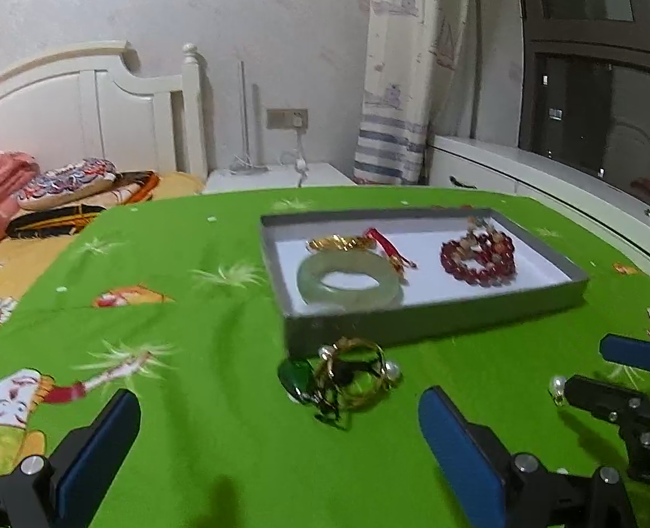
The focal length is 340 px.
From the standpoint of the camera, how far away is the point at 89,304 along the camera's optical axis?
0.241m

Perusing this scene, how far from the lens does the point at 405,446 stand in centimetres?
15.4

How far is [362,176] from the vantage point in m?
1.239

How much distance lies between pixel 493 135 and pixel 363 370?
3.918ft

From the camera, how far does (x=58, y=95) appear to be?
1.017 metres

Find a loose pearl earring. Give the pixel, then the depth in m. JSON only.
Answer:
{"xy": [559, 385], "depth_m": 0.177}

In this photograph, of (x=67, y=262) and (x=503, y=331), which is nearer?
(x=503, y=331)

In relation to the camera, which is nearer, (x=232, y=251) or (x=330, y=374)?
(x=330, y=374)

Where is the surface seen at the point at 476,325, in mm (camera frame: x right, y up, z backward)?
(114, -43, -237)

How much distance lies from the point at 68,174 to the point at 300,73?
3.238ft

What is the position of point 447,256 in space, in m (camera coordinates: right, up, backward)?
(0.118, 0.009, -0.317)

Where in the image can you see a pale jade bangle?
[348,278]

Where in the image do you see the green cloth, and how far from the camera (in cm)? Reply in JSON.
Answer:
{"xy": [225, 488], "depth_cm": 12.7}

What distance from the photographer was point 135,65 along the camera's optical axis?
1.107 m

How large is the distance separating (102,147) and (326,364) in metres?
1.491

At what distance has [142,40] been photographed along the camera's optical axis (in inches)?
41.85

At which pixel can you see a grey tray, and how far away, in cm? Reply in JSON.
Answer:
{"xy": [426, 315], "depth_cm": 21.6}

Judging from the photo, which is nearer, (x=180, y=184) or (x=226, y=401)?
(x=226, y=401)

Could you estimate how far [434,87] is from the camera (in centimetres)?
91.1

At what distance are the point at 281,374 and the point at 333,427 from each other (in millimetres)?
46

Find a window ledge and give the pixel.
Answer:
[588, 197]

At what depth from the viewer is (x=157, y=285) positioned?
273mm
